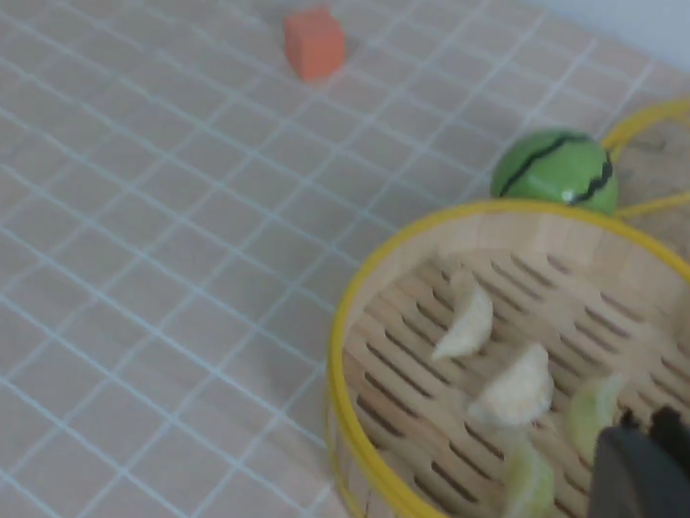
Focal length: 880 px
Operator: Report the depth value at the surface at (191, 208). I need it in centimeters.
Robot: Depth: 60.5 cm.
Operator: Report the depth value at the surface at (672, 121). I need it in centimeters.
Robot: Depth: 63.1 cm.
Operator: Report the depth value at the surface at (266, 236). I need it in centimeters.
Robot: Depth: 59.0 cm.
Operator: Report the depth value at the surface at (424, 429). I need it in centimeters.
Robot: Depth: 46.4 cm.
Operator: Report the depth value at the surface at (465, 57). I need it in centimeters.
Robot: Depth: 71.8 cm.
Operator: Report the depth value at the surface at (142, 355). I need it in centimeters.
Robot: Depth: 52.6 cm.
